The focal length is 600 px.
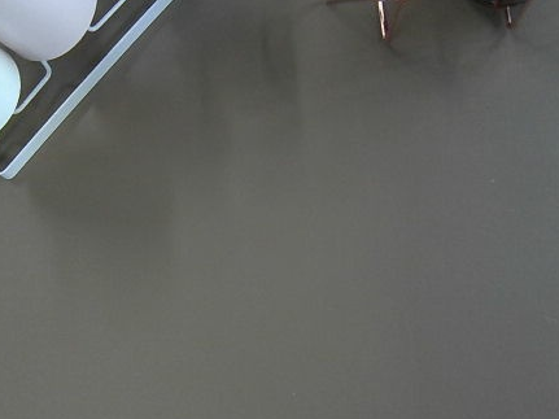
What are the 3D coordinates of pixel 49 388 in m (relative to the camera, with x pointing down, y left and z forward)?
(0.127, 0.163, 0.411)

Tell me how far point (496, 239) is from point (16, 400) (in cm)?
35.4

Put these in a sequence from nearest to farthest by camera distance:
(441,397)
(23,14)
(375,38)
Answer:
(23,14)
(441,397)
(375,38)

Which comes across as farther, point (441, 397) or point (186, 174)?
point (186, 174)

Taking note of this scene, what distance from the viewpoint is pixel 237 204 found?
43.7 cm

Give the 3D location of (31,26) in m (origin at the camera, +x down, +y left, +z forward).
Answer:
(-0.108, 0.147, 0.356)

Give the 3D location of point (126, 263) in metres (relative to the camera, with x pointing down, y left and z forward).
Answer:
(0.039, 0.111, 0.430)

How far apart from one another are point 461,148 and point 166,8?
0.807 ft

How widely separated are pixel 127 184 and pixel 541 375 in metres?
0.32

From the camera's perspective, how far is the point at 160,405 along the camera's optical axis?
0.41m

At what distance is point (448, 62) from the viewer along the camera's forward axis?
0.46m

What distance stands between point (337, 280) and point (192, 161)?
13.7 centimetres

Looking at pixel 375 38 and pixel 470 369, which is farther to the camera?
pixel 375 38

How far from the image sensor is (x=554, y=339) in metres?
0.41

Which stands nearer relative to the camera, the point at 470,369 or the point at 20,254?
the point at 470,369

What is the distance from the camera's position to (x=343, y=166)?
441 mm

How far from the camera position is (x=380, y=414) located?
1.314 feet

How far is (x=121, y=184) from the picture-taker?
444mm

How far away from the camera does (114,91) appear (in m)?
0.46

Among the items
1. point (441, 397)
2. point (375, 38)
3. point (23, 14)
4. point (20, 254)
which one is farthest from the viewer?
point (375, 38)

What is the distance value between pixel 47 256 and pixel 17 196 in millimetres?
53

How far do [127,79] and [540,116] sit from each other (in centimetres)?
30.1

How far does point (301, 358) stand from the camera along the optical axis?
41.1cm
